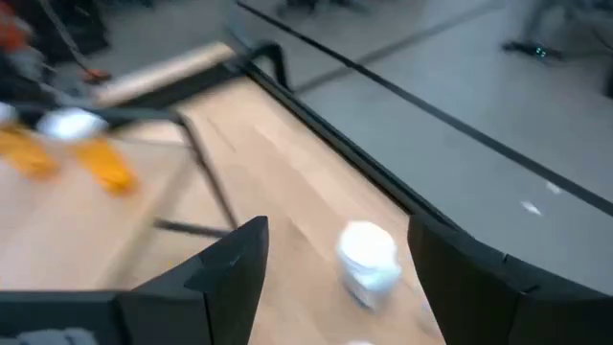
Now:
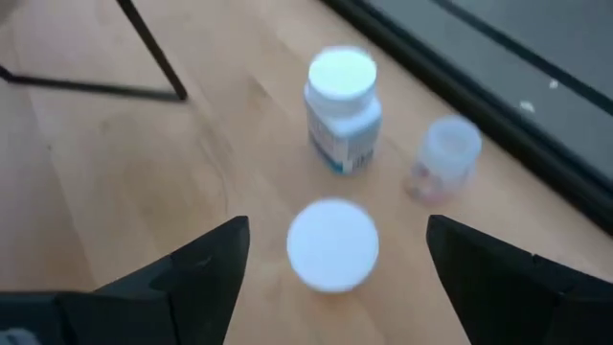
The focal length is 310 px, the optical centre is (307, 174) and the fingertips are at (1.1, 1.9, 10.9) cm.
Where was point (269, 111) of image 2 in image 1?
[307, 252]
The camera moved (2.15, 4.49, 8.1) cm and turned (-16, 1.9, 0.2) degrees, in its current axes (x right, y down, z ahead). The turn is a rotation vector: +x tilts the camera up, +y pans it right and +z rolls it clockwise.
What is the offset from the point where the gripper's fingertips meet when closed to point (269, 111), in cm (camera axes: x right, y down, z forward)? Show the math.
Match in image 1: (307, 252)
Lens distortion: small
Without the rotation = (307, 252) rotated by (16, -1.9, -0.2) degrees = (297, 164)
Disparity in y = 164 − 111 = 53 px
Pixels from centre = 164 − 174 = -10 px
Depth = (focal length × move down − pixels from centre × move ahead) ÷ disparity = (310 × 4.49 − (-10) × 8.1) ÷ 53 = (1391.9 − (-81)) ÷ 53 = 1472.9 ÷ 53 = 27.8 cm
Right of the camera = (x − centre x) × depth ÷ focal length = (269 − 307) × 27.8 ÷ 310 = -3.4 cm
Down from the camera = (y − centre y) × depth ÷ focal length = (111 − 174) × 27.8 ÷ 310 = -5.6 cm
Offset = (right, down, depth) − fingertips = (-3.4, -5.6, 27.8) − (1.1, 1.9, 10.9) = (-4.5, -7.5, 16.9) cm
Between the fingers? no
